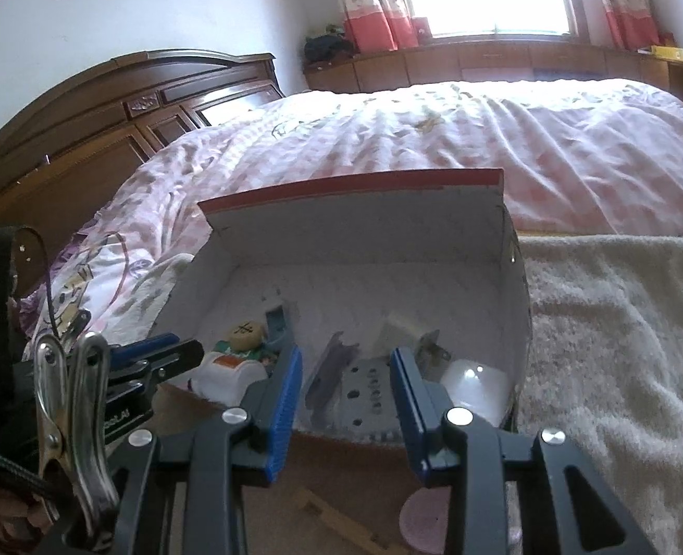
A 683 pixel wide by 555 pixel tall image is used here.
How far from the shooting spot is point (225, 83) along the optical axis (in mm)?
1382

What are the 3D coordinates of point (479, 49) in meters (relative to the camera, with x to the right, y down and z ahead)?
(0.936, -1.540, 1.608)

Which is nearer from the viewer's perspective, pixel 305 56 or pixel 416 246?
pixel 416 246

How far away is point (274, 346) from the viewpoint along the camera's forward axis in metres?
0.233

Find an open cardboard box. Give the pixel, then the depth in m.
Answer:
[356, 183], 0.228 m

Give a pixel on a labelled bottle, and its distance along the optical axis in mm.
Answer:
(223,375), 194 mm

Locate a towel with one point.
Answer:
[617,334]

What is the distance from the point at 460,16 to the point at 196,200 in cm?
262.9

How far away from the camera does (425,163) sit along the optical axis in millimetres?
383

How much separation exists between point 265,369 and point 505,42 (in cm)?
238.7

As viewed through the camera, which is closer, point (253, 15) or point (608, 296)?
point (608, 296)

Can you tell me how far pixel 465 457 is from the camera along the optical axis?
6.2 cm

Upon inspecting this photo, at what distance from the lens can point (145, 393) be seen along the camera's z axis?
4.87 inches

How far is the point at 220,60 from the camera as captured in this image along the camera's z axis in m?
1.292

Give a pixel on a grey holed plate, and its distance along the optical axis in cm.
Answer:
(361, 386), 18.4 cm

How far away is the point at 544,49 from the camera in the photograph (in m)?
1.408

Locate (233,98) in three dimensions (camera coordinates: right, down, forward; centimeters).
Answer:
(-55.8, -91.6, 139.0)

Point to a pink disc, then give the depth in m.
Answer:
(427,516), 0.132 m

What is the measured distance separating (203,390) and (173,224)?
49.7 centimetres

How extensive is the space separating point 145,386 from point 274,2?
2.628 meters

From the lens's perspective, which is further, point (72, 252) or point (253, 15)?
point (253, 15)

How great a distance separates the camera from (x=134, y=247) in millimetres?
515
